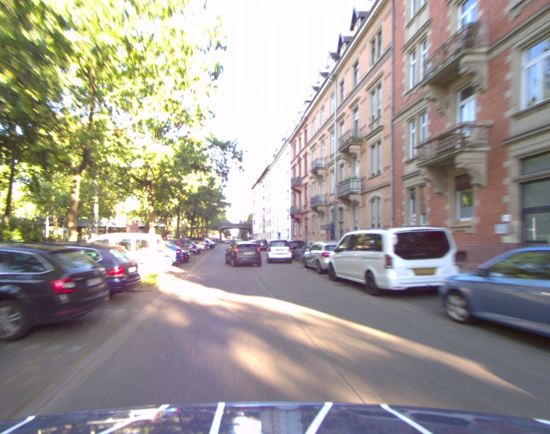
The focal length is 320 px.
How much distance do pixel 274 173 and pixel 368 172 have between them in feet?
145

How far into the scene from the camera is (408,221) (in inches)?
737

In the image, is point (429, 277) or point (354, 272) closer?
point (429, 277)

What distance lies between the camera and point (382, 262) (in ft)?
28.5

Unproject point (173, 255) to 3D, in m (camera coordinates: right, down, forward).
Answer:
(-5.76, 2.16, 16.76)

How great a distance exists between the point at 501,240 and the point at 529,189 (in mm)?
1871

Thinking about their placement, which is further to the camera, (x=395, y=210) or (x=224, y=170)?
(x=224, y=170)

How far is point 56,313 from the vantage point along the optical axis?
4067mm

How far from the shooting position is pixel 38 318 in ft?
13.0

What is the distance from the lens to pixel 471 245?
14.0 meters

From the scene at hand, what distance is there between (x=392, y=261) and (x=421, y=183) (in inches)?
409

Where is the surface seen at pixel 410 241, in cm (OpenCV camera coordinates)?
(328, 67, 868)

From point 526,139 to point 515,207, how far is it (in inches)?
86.4

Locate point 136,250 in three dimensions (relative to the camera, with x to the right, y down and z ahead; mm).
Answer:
(-5412, 1255, 11419)

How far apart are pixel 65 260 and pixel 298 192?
3979cm

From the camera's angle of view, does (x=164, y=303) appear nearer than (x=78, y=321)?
No

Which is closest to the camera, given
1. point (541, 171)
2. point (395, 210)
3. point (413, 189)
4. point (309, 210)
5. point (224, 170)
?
point (541, 171)

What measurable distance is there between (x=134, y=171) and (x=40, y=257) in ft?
65.4

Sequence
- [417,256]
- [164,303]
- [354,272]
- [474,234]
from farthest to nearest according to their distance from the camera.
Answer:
[474,234], [354,272], [417,256], [164,303]

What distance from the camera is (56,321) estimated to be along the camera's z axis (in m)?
4.06

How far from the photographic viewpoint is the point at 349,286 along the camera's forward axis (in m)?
11.9

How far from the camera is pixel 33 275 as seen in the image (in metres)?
4.18

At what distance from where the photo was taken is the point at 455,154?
44.9 ft
